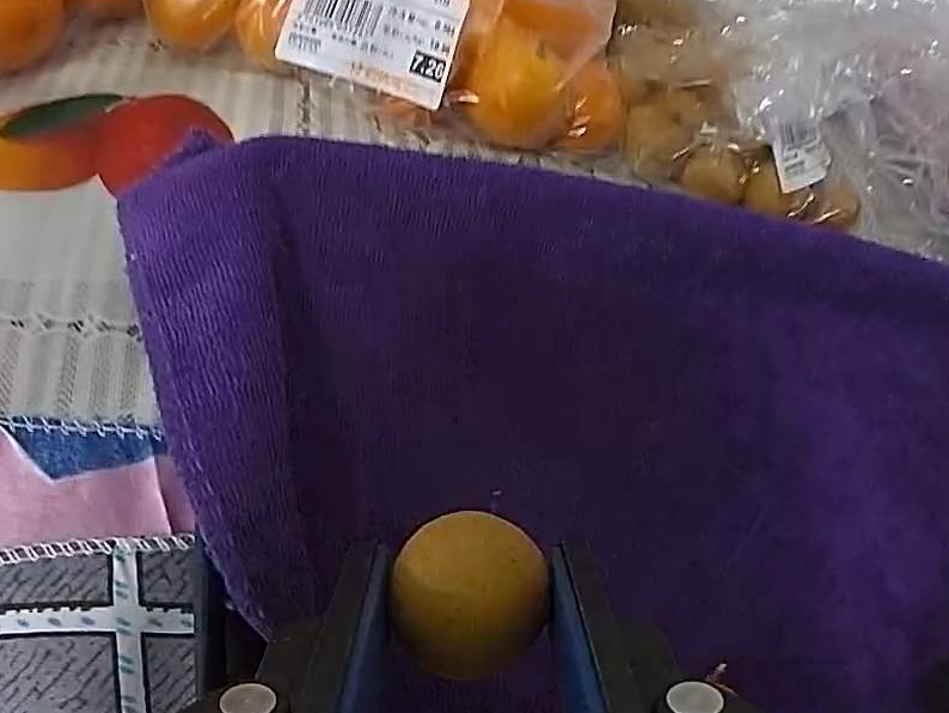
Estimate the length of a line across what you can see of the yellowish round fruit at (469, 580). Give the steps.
Real span ≈ 2.7 cm
Edges: (469, 511), (469, 680)
Span in the image = 680 - 511 = 169 px
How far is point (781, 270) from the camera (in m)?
0.209
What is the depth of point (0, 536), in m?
0.126
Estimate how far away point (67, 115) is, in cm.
18.5
